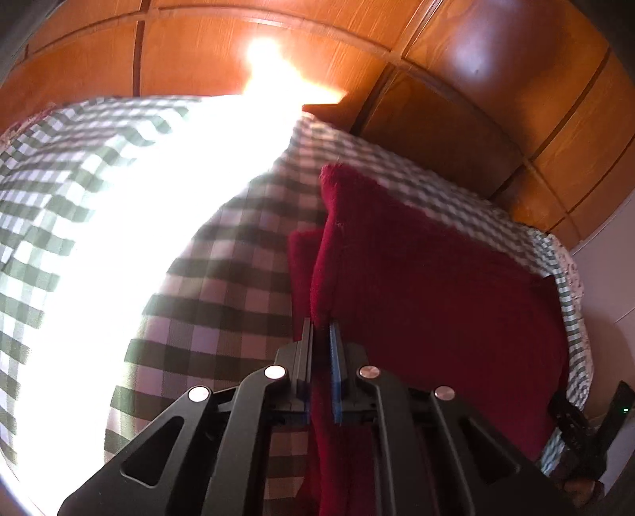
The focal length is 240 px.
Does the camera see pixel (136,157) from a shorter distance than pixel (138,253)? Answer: no
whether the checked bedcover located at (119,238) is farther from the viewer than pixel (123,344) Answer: yes
